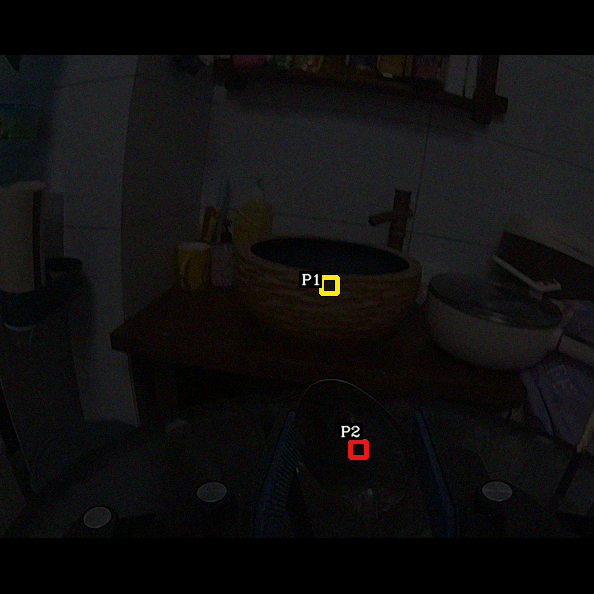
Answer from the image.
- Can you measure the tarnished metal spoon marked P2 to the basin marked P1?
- The distance is about 53.4 centimetres.
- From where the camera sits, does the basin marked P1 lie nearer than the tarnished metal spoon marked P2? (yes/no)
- No
